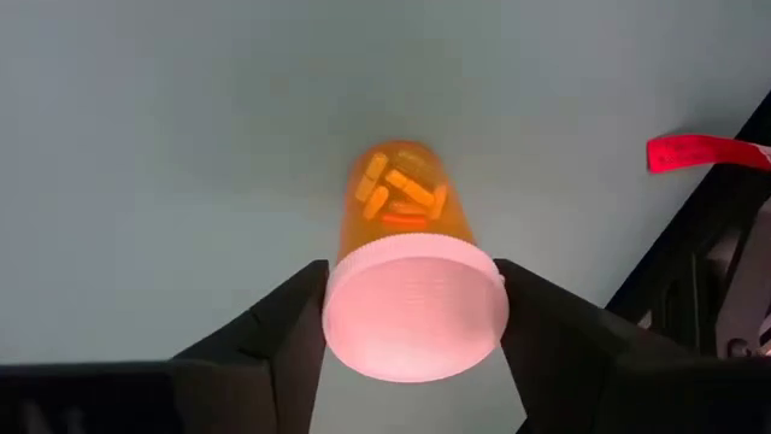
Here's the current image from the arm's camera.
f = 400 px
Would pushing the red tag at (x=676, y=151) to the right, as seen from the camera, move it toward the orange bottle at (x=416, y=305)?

no

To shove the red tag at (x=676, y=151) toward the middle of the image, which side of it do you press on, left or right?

right

